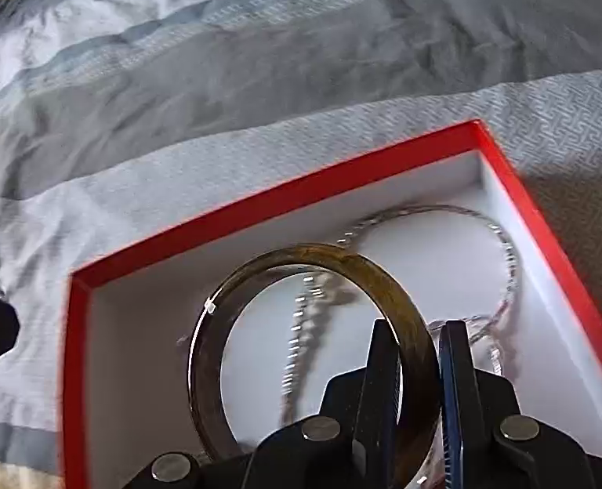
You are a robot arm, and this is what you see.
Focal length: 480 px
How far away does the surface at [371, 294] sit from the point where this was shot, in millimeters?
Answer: 121 mm
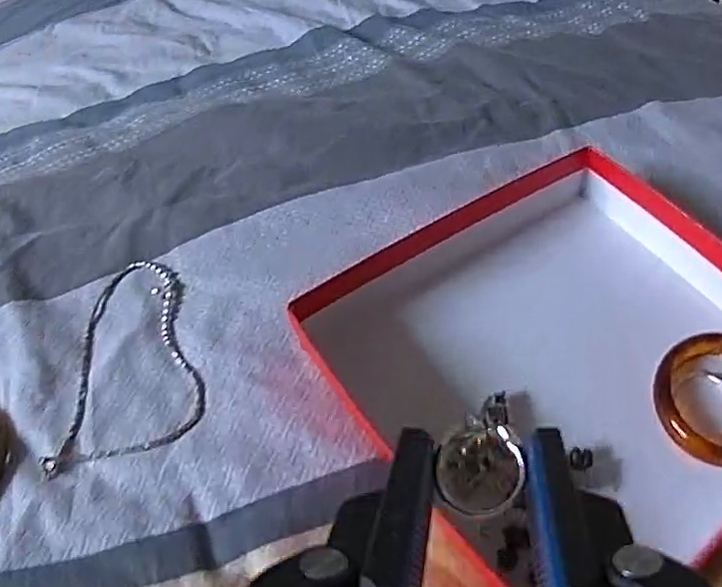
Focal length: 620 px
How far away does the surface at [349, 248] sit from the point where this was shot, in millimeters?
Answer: 357 mm
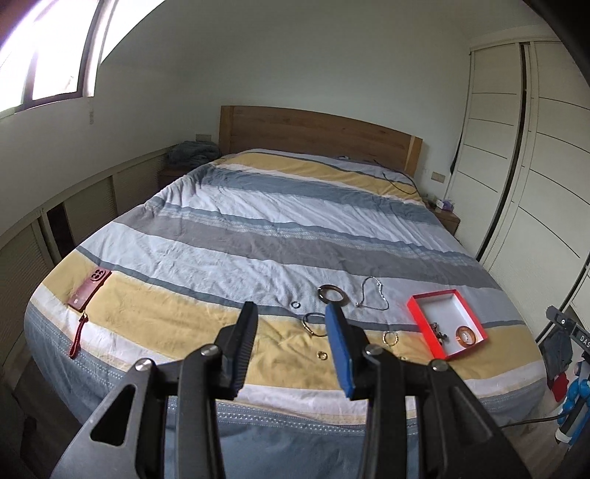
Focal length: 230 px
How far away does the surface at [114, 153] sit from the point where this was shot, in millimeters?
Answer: 1080 mm
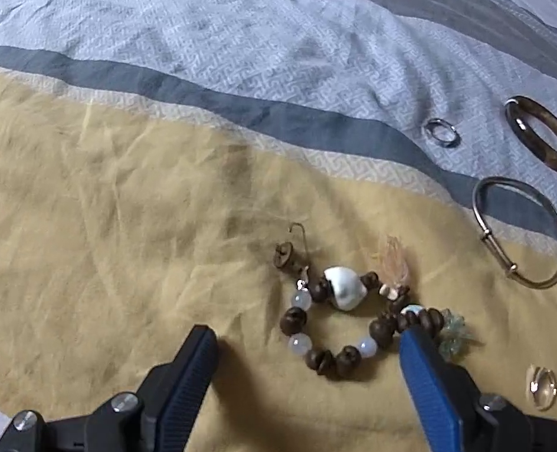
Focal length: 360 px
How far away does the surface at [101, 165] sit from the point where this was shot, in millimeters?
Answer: 156 mm
